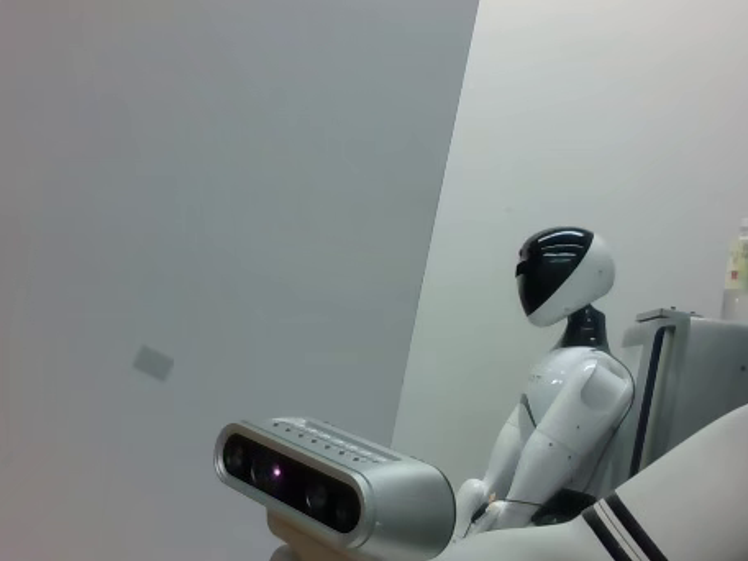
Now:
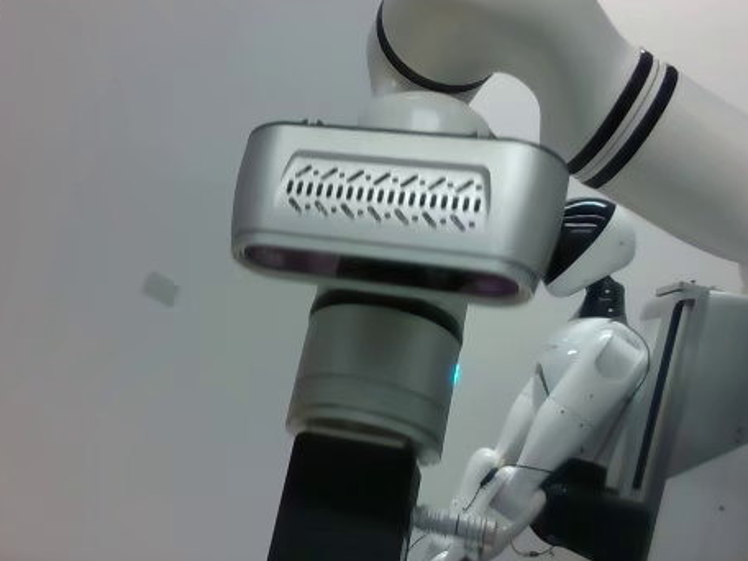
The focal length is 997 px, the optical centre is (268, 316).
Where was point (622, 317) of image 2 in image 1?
[604, 345]
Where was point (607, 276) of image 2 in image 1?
[588, 305]
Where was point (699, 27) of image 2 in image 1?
[665, 52]
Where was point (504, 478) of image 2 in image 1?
[495, 512]
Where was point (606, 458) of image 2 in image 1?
[594, 488]
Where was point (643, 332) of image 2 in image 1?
[626, 359]
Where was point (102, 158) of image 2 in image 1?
[89, 234]
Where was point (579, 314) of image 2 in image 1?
[562, 343]
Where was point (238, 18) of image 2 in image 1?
[221, 91]
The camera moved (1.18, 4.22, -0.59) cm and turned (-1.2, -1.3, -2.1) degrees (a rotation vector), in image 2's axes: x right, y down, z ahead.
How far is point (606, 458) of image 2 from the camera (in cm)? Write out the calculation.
Match in image 1: (594, 488)
Lens distortion: small
With the camera's turn undone = (594, 488) rotated by (1.2, 1.3, 2.1) degrees = (612, 480)
Disparity in y = 480 - 458 = 22 px
Pixels from centre = 480 - 316 = 164 px
Depth = (focal length · move down - pixels from centre · move ahead) / disparity = (997 · 4.22 - 164 · (-0.59)) / 22 = (4207.34 - (-96.76)) / 22 = 4304.1 / 22 = 195.6 cm
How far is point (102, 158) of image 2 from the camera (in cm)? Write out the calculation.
Match in image 1: (89, 234)
Lens distortion: small
With the camera's turn undone = (89, 234) rotated by (1.2, 1.3, 2.1) degrees = (115, 207)
Disparity in y = 207 - 158 = 49 px
Pixels from centre = 207 - 316 = -109 px
Depth = (focal length · move down - pixels from centre · move ahead) / disparity = (997 · 4.22 - (-109) · (-0.59)) / 49 = (4207.34 - 64.31) / 49 = 4143.03 / 49 = 84.6 cm
